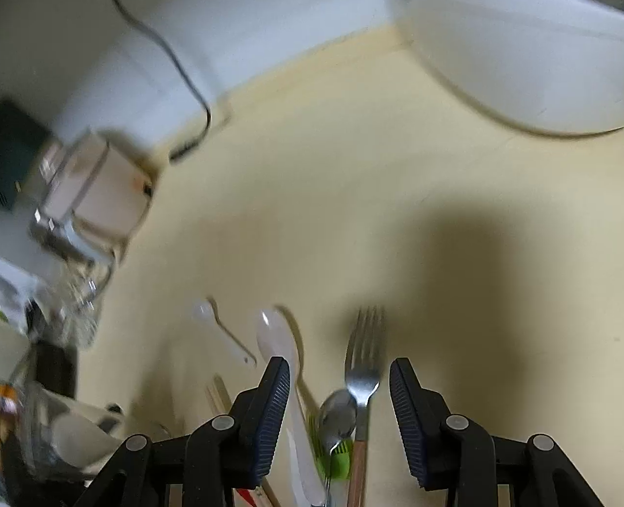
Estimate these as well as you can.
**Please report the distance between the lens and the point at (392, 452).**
14.8 cm.

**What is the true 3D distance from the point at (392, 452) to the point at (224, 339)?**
17.3 cm.

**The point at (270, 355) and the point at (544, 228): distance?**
23.0 cm.

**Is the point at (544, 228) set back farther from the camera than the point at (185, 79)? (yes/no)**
No.

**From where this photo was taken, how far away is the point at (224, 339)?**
25.6 cm.

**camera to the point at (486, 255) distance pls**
18.3 cm.

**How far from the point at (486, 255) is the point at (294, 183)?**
20.3 cm.

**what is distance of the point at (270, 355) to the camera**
22.2 cm.

